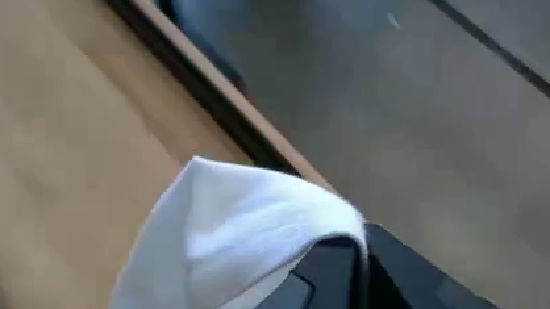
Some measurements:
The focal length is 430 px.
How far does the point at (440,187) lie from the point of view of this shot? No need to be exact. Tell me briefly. Roughly 141 cm.
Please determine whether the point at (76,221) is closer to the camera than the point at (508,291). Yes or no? yes
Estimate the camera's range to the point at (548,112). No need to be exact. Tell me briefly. 164 cm, roughly.
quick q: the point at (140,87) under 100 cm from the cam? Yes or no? yes
